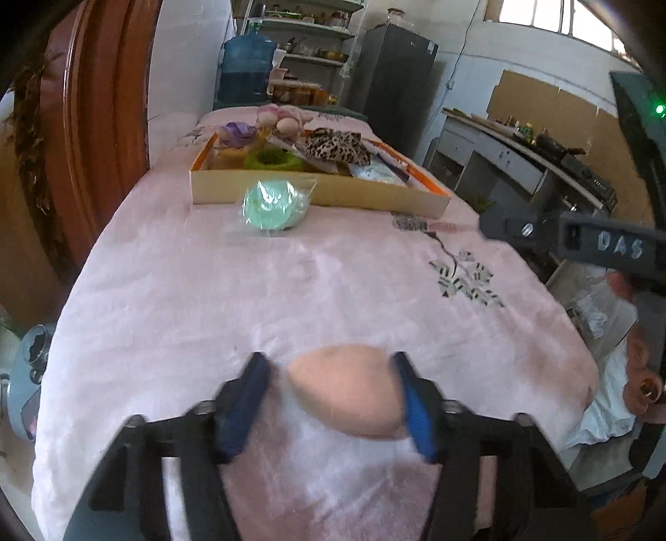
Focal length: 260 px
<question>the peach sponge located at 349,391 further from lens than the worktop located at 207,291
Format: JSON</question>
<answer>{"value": false}</answer>
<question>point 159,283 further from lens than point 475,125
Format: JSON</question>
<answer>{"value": false}</answer>
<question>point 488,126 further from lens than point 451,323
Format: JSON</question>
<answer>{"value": true}</answer>
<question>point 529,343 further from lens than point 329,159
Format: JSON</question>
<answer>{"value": false}</answer>
